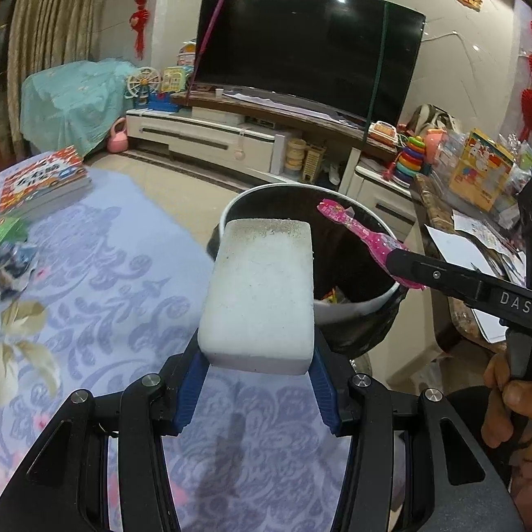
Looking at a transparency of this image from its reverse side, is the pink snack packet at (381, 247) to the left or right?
left
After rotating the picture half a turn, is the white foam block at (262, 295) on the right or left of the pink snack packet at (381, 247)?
right
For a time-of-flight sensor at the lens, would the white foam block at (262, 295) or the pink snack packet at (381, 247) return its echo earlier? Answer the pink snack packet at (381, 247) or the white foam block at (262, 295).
the white foam block
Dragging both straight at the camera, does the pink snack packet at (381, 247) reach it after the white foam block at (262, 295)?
yes
